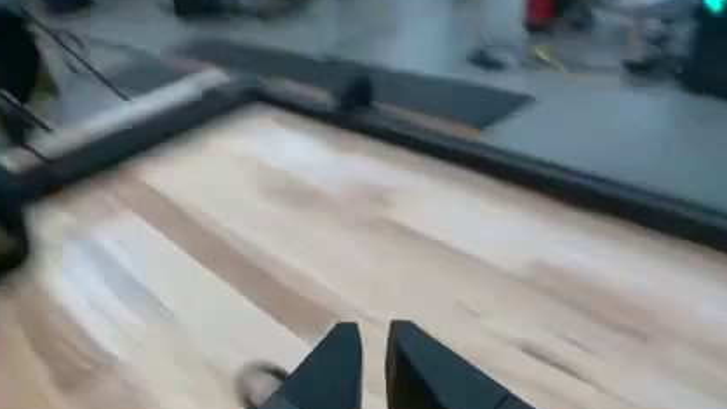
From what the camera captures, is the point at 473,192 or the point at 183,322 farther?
the point at 473,192

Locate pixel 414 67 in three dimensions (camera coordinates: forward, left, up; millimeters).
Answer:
(3541, -296, 814)

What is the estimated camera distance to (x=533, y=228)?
0.438m

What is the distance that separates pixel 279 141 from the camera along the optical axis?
2.124 feet

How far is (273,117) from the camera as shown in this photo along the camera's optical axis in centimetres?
71.6

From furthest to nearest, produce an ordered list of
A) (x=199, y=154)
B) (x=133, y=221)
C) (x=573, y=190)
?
(x=199, y=154)
(x=133, y=221)
(x=573, y=190)

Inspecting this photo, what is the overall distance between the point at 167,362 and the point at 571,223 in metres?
0.304

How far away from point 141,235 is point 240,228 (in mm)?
96

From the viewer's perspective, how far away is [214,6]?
4900 mm

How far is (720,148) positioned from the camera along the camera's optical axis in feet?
7.290

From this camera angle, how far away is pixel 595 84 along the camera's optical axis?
115.02 inches

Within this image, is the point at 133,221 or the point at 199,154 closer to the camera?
the point at 133,221

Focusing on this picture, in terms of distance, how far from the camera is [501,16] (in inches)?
164.19

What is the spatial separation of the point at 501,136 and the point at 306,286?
7.536 feet

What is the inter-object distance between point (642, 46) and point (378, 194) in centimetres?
325.9

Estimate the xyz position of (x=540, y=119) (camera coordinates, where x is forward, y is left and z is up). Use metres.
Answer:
(2.691, -0.785, 0.377)

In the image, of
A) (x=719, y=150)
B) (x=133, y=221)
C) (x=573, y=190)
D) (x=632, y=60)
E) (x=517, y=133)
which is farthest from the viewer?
(x=632, y=60)

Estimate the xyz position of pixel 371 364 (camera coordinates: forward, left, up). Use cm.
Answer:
(33.7, -0.4, -9.6)

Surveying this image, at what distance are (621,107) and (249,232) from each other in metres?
2.534

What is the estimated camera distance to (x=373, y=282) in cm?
40.5

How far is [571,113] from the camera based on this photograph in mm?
2673

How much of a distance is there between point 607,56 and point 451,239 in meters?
3.152
